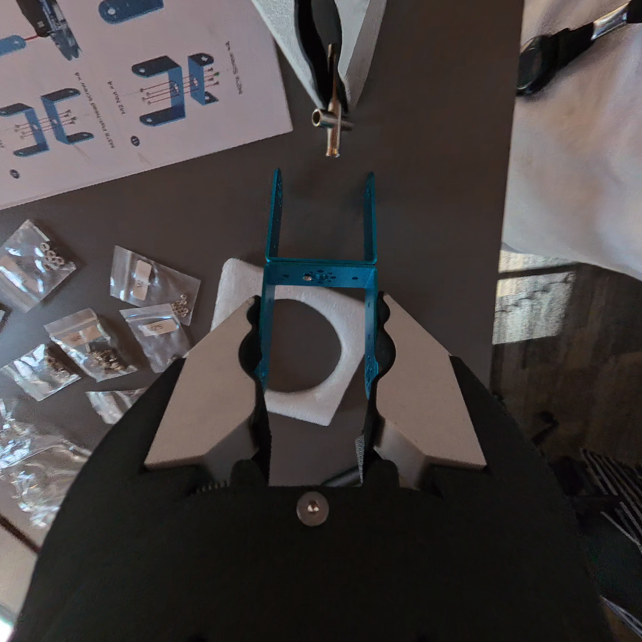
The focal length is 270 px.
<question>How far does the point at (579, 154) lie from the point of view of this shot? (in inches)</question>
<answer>6.7 inches</answer>
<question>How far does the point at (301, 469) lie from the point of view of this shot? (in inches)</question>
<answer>11.3 inches</answer>
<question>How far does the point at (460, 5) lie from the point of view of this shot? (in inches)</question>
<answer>5.2 inches</answer>
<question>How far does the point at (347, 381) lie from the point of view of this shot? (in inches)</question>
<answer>8.8 inches</answer>
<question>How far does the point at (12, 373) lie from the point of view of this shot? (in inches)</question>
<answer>9.5 inches</answer>
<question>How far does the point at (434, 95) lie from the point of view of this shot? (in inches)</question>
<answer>5.8 inches</answer>
